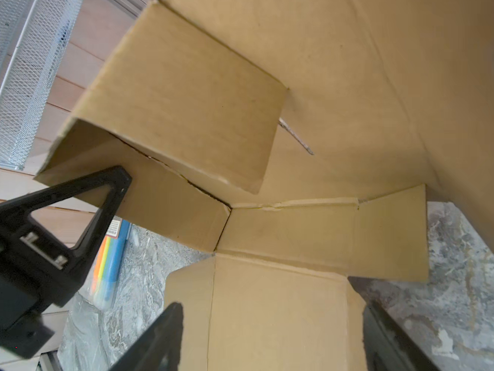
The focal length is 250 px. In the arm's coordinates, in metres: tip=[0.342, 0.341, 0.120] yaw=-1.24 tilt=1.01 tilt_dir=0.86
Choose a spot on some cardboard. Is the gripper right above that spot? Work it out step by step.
Cardboard: pixel (273, 328)
Where the gripper would land: (355, 296)
Offset right in the image ≈ -0.069 m
Offset up in the image ≈ -0.025 m
Image right, in the arm's axes = (cos(yaw), sin(yaw)) = (cos(-1.24), sin(-1.24)) = (0.325, -0.946)
Image up, in the arm's axes = (-sin(yaw), cos(yaw)) = (0.946, 0.325)
Move = offset right · image right + offset up · image up = -0.069 · (0.325, -0.946) + (-0.025) · (0.946, 0.325) = (-0.046, 0.057) m
Goal = tip + move = (0.342, 0.341) + (-0.046, 0.057) = (0.296, 0.398) m
Distance to move = √((-0.046)² + 0.057²) = 0.073 m
Lined up (within 0.02 m)? 0.073 ≥ 0.02, so no
